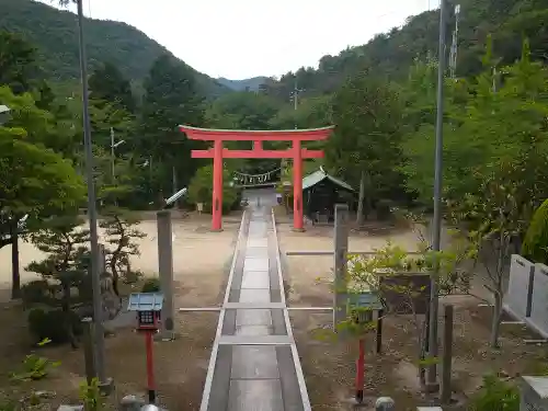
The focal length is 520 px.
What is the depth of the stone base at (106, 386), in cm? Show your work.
Opposite edges: (106, 377), (106, 396)
Actual size ≈ 33.1 cm
Apparent size = 396 − 377 = 19 px
Distance = focal length × actual size / apparent size = 520 × 33.1 / 19 = 905.9 cm
